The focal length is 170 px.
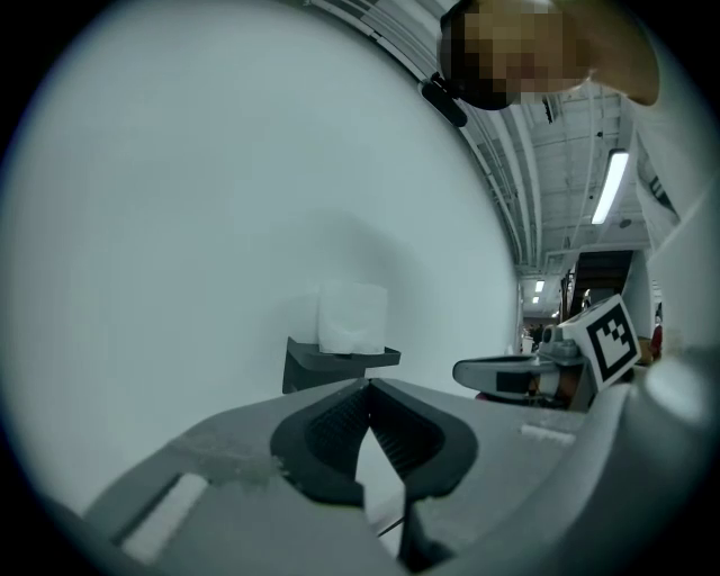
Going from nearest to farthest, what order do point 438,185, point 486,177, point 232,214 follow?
point 232,214
point 438,185
point 486,177

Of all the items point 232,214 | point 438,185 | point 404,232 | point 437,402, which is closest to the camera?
point 437,402

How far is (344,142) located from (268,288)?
37.2 centimetres

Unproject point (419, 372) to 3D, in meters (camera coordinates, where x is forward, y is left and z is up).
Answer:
(0.473, -0.171, -0.255)

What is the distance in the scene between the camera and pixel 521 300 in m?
3.180

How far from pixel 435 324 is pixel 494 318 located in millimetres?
1086

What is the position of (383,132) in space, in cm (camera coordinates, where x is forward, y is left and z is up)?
(41.3, -6.3, 48.8)

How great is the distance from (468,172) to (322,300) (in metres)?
1.408

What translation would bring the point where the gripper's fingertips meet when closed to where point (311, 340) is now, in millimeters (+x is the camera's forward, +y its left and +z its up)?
(162, 95, -32)

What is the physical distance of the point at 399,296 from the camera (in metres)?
0.420

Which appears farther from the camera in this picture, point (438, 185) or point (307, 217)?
point (438, 185)

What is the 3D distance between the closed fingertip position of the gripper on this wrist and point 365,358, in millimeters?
118

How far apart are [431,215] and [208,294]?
632 mm

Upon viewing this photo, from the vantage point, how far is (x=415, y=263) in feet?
1.531

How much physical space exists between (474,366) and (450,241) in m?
0.607

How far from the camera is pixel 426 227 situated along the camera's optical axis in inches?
20.32

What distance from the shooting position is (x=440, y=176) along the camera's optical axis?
63.4 cm

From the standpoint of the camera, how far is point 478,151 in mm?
988

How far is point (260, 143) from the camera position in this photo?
0.707ft

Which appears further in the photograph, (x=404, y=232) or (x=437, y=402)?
(x=404, y=232)

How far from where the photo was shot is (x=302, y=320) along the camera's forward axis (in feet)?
0.867

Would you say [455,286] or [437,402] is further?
[455,286]

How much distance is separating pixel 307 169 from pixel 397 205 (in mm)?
251

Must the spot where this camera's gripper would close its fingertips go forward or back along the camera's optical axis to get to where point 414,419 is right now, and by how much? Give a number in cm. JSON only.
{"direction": "back", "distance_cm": 5.0}

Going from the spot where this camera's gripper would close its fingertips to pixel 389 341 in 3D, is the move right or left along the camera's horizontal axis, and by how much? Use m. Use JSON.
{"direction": "right", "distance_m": 0.057}

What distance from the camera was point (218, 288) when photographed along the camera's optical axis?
19.0cm

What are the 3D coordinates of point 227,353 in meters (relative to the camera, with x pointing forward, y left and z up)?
(0.192, 0.188, -0.090)
